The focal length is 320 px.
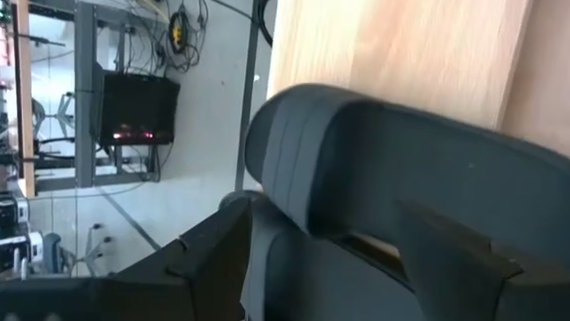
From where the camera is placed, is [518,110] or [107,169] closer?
[518,110]

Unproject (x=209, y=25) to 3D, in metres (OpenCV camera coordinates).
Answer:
(-0.456, -0.821, 1.962)

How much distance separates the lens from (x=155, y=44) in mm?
2421

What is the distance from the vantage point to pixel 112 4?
227.7cm

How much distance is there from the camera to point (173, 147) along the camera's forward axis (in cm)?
237.5

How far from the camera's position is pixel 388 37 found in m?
0.220

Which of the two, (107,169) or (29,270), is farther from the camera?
(29,270)

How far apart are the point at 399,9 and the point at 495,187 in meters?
0.131

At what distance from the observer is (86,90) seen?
2032 millimetres

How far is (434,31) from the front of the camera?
7.78 inches

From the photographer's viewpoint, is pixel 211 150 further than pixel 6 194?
No

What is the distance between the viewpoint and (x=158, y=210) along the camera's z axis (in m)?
2.618

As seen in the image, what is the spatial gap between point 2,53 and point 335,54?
2.569m

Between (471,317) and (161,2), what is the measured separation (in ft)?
9.079

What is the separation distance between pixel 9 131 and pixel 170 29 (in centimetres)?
119.7

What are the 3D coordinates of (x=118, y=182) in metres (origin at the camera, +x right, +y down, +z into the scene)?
(-1.235, 0.166, 2.419)

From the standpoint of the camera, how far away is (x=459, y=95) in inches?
7.48
